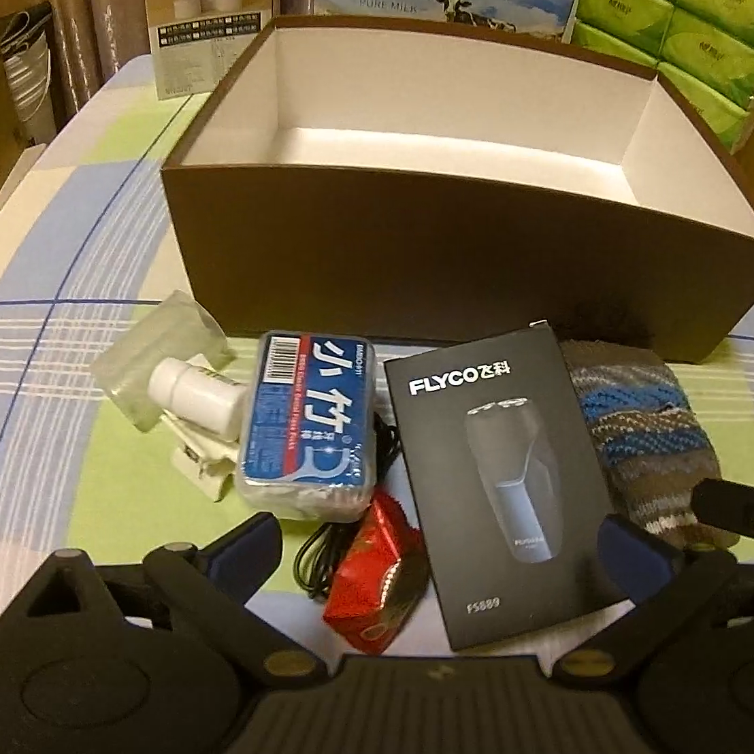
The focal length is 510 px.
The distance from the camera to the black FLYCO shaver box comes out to 19.9 centimetres.
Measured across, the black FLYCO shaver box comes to 7.6 centimetres.
